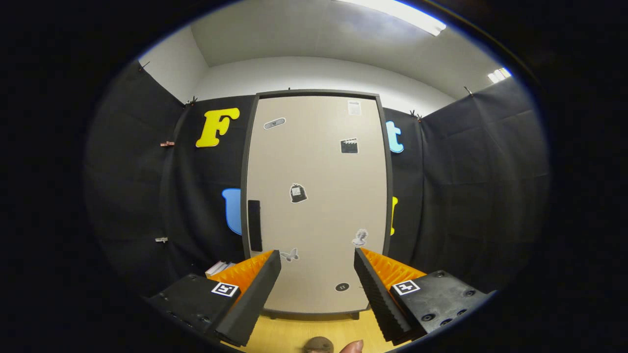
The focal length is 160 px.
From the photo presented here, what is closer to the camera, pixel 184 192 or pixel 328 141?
pixel 328 141

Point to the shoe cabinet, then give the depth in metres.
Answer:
(318, 201), 0.350 metres

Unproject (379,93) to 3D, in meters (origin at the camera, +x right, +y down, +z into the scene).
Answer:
(0.480, -0.796, 1.005)

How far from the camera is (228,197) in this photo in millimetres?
772

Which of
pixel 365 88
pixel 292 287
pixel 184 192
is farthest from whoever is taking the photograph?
pixel 365 88

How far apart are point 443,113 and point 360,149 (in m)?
0.913

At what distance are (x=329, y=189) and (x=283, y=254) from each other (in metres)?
0.206

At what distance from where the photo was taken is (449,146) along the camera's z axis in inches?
28.27

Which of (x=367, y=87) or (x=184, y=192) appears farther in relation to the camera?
(x=367, y=87)

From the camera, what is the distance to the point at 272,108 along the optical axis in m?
0.378

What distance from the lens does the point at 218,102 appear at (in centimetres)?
81.0

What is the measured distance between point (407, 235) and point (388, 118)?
919mm

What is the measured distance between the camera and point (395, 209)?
2.992 feet

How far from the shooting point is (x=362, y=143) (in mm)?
360

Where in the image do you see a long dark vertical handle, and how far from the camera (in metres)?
(254,225), 0.341 metres

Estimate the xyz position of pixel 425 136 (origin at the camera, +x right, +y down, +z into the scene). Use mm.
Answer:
(765, -378, 913)

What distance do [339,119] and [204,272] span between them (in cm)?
117.8

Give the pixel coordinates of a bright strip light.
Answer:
[397, 11]

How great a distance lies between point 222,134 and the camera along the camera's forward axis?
31.39 inches

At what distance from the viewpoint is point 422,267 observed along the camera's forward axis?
782 mm
